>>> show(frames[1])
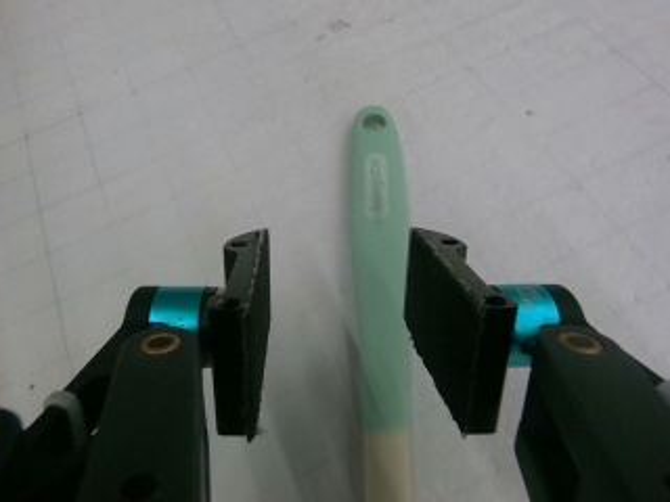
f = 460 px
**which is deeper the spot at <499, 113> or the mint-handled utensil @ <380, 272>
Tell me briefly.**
The spot at <499, 113> lies farther out.

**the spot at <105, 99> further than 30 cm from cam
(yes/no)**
no

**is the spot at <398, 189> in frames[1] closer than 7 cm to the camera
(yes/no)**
no

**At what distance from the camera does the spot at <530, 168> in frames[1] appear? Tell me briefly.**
The spot at <530, 168> in frames[1] sits about 15.4 cm away.

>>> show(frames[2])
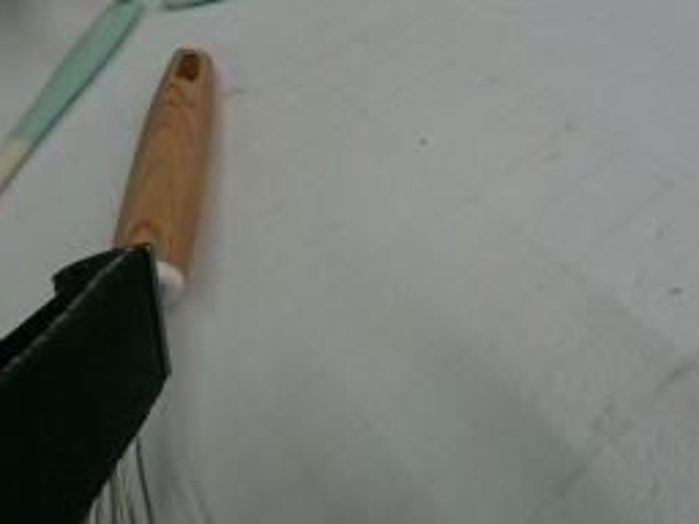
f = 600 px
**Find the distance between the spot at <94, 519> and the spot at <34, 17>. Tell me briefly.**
approx 26.2 cm

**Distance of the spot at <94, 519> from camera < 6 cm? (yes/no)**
no

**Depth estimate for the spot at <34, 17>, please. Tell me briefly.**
30.2 cm.

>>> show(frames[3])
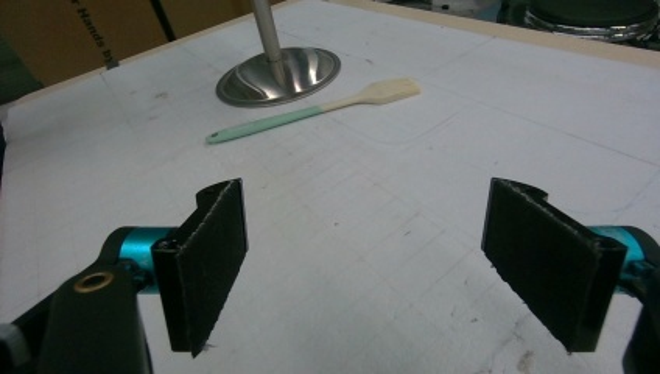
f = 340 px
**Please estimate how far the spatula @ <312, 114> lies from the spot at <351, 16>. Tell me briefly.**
Estimated: 28.5 cm.

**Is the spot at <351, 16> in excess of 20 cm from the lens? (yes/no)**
yes

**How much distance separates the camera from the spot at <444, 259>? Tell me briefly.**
It's about 18.5 cm away.

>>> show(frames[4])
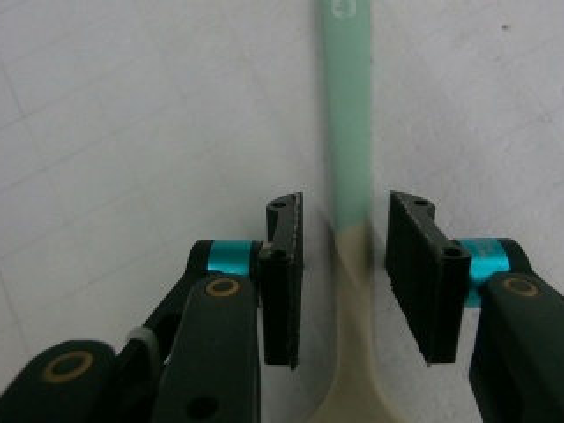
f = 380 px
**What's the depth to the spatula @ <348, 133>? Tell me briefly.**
I'd say 11.4 cm.

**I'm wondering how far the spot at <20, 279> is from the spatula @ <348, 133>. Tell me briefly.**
It's about 10.7 cm.

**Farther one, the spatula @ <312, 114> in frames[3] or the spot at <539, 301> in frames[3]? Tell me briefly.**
The farther one is the spatula @ <312, 114> in frames[3].

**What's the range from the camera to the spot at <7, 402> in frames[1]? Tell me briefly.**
Depth: 12.7 cm.

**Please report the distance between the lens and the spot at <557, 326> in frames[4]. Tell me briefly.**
Roughly 5.2 cm from the viewpoint.

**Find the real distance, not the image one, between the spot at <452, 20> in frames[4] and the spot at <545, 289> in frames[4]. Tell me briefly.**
Roughly 9.4 cm.

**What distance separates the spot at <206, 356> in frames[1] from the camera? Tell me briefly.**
Looks like 7.4 cm.

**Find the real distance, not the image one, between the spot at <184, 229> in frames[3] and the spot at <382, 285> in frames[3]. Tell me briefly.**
Close to 12.8 cm.

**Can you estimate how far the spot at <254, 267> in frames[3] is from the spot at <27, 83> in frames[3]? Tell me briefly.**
Close to 288.4 cm.

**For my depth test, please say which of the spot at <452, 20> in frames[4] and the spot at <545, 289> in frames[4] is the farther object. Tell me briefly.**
The spot at <452, 20> in frames[4] is the farther one.

